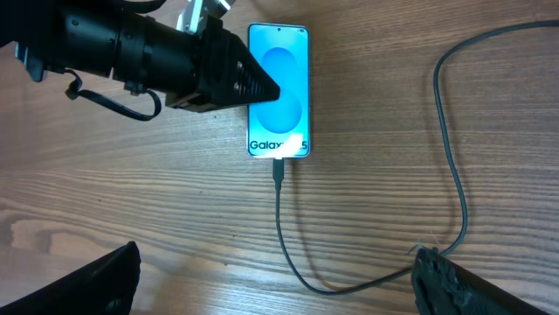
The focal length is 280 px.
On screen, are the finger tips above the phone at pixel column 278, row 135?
no
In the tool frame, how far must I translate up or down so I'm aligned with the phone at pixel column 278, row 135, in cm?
down by 3.8
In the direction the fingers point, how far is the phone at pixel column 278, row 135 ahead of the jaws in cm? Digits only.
22.4
